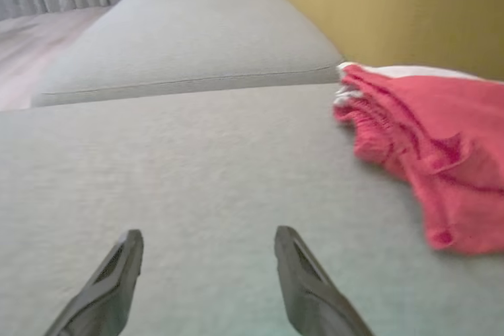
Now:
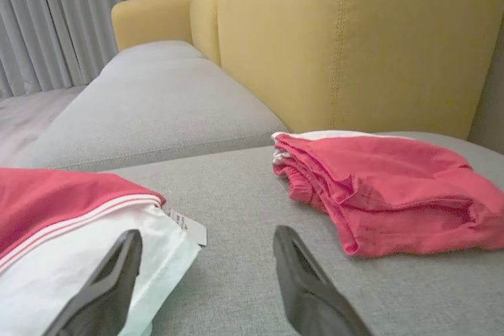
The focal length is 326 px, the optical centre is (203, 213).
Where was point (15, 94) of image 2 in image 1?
[49, 10]
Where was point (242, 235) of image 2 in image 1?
[284, 199]
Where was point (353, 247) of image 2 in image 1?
[443, 238]
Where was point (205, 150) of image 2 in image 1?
[245, 84]
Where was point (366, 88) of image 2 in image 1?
[461, 19]
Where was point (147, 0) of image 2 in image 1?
out of view
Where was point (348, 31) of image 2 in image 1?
out of view
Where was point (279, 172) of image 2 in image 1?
[342, 117]
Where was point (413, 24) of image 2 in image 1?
out of view
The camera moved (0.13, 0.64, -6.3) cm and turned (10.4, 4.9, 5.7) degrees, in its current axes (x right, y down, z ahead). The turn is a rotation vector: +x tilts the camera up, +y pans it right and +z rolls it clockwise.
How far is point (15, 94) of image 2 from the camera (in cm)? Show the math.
Match in image 1: (49, 10)
Lens distortion: small
With the camera's turn undone = (49, 10) rotated by (-10.4, -4.9, -5.7) degrees = (13, 94)
Shift in x = 13 - 15 = -2 px, too small to triangulate
Estimated depth ≈ 343.0 cm
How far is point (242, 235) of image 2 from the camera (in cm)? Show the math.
Match in image 1: (284, 199)
Lens distortion: small
With the camera's turn undone = (284, 199) rotated by (-10.4, -4.9, -5.7) degrees = (257, 252)
Shift in y = 252 - 235 = 17 px
Pixels from centre = 252 - 213 = 39 px
Depth = (focal length · move down - pixels from centre · move ahead) / shift = (326 · 0.64 - 39 · (-6.3)) / 17 = (208.64 - (-245.7)) / 17 = 454.34 / 17 = 26.7 cm
